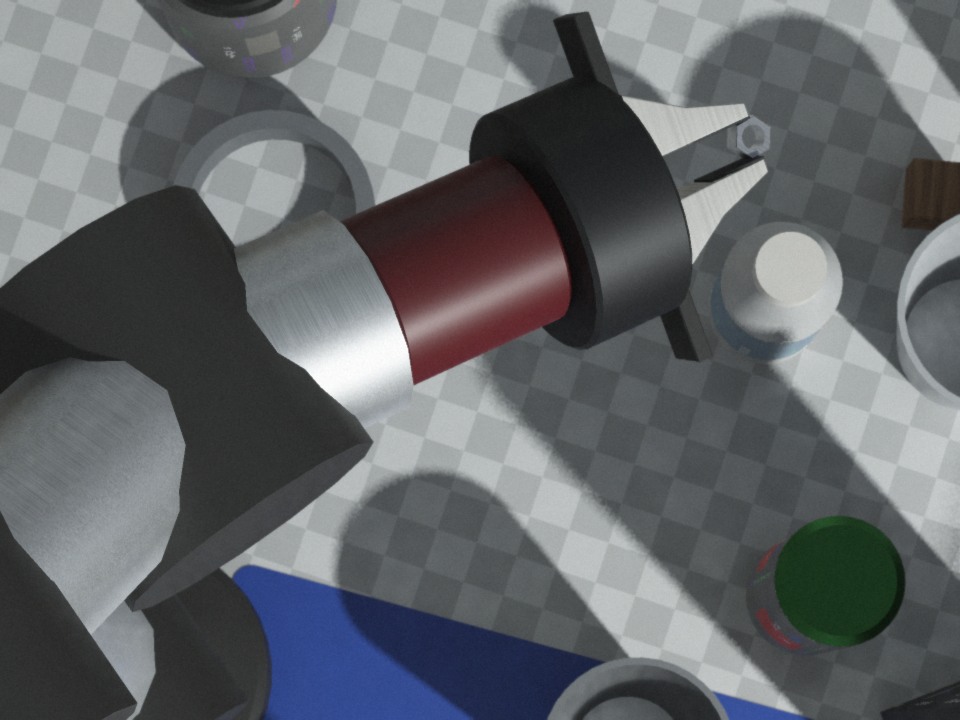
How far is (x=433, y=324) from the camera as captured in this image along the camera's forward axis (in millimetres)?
864

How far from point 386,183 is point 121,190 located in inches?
4.82

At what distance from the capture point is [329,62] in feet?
4.19

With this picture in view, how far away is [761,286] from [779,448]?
0.13m

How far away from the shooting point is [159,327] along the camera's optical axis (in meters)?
0.82

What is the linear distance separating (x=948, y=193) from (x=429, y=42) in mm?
249

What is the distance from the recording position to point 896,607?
1.11 m

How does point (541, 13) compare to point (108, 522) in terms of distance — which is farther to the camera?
point (541, 13)

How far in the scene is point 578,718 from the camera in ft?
4.00

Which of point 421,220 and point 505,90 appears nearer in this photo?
point 421,220

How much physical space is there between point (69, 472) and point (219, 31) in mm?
442

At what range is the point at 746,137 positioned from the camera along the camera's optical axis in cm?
127.3

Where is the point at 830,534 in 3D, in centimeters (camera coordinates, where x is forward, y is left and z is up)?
(111.4, -14.2, -7.1)

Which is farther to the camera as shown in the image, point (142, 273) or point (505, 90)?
point (505, 90)

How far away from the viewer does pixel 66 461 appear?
78.4cm

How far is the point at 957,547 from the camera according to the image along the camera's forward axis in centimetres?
124.7

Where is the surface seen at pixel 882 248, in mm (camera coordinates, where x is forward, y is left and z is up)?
(1266, -185, 51)
